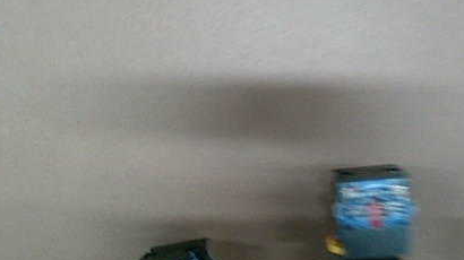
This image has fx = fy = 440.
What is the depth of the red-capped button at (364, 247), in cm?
21.5
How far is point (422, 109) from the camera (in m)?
0.22
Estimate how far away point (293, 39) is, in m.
0.22
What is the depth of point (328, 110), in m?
0.22
